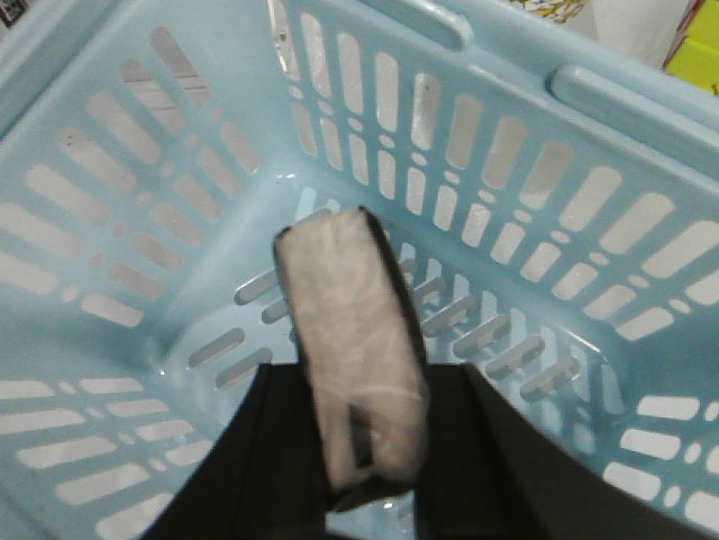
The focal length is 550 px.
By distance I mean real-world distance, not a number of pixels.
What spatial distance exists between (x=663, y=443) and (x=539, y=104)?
167 mm

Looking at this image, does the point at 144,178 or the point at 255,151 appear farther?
the point at 255,151

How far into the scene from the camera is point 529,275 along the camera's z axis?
12.10 inches

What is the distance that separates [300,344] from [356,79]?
0.573ft

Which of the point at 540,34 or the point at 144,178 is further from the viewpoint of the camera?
the point at 144,178

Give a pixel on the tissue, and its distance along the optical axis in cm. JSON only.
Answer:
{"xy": [354, 360], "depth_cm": 9.8}

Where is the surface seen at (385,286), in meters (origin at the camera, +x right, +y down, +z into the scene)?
(0.006, 0.006, 0.104)

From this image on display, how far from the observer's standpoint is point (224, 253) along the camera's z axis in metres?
0.353

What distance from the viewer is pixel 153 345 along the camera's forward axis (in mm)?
337

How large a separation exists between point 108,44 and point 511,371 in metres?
0.259

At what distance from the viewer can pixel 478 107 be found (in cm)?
21.4

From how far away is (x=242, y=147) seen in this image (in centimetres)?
32.2

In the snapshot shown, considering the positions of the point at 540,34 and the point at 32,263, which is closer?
the point at 540,34

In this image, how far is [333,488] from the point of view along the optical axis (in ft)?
0.295

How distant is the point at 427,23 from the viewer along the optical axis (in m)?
0.197

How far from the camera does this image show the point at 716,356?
0.235 meters

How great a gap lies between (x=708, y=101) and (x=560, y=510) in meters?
0.148

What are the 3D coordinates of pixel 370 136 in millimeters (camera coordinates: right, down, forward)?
(7, -62, 285)
